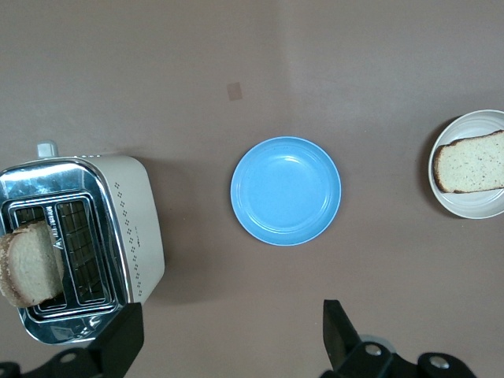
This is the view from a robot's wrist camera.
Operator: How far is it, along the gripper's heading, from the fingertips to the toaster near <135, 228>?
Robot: 280 millimeters
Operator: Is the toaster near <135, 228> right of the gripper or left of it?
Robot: Left
